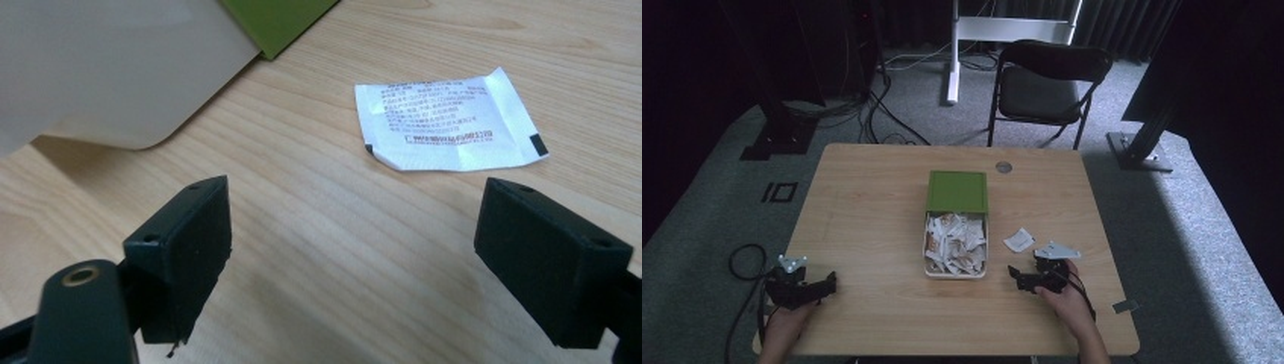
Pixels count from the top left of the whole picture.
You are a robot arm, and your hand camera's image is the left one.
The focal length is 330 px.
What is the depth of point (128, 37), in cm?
11.3
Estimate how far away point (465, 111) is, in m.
0.142
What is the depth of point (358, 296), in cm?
10.5
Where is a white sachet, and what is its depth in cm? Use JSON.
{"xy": [449, 123], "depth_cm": 13.9}
